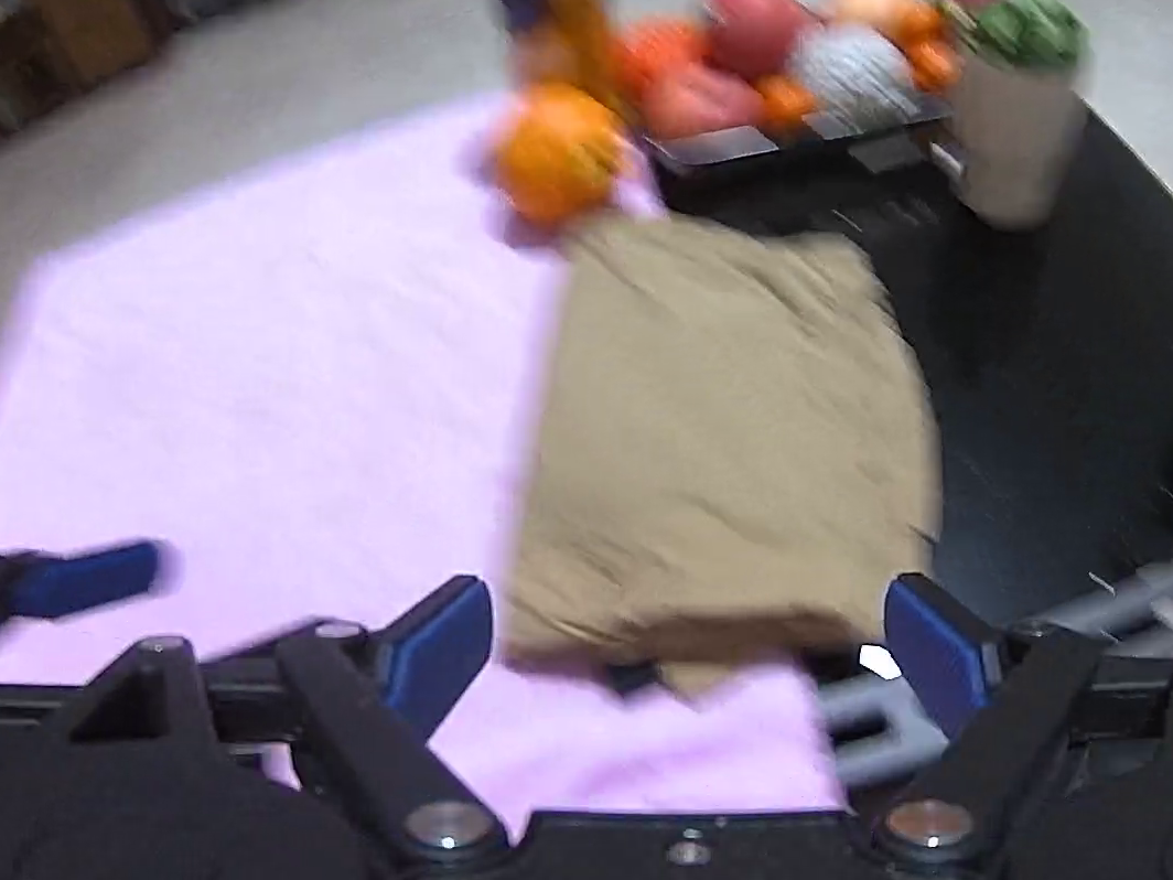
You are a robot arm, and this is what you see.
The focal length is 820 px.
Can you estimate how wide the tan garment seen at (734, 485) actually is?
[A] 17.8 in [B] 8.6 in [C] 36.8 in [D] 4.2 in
[B] 8.6 in
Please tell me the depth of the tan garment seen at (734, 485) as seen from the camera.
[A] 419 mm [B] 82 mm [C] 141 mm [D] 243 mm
[A] 419 mm
